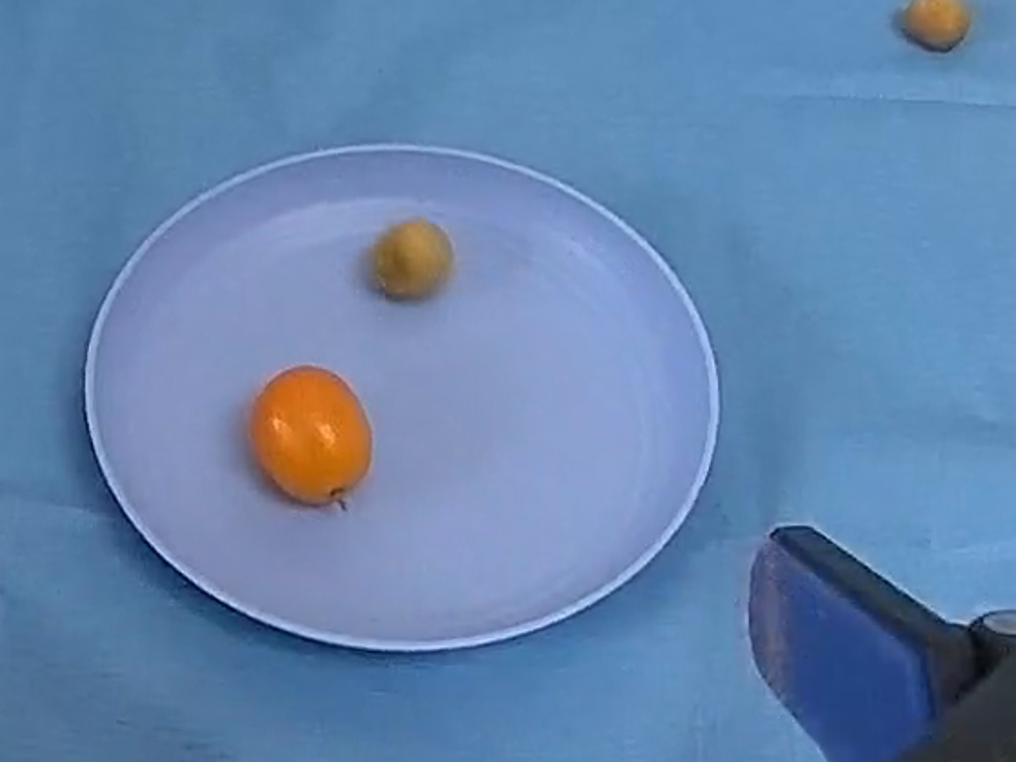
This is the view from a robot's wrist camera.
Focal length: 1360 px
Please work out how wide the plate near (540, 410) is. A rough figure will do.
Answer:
Best guess: 19 cm.
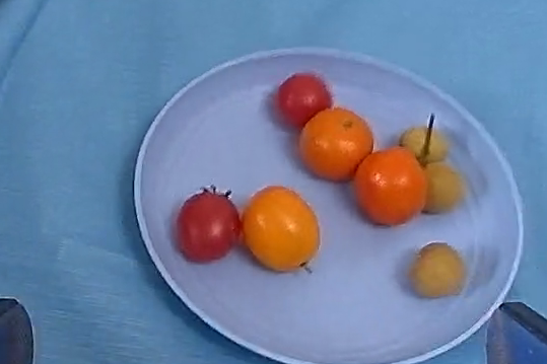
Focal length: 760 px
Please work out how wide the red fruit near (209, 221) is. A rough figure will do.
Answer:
Best guess: 3 cm.
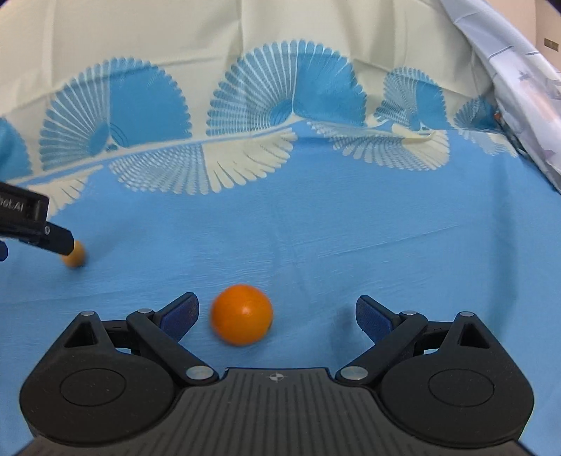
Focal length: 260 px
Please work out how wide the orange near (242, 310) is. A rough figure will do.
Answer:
Best guess: 4 cm.
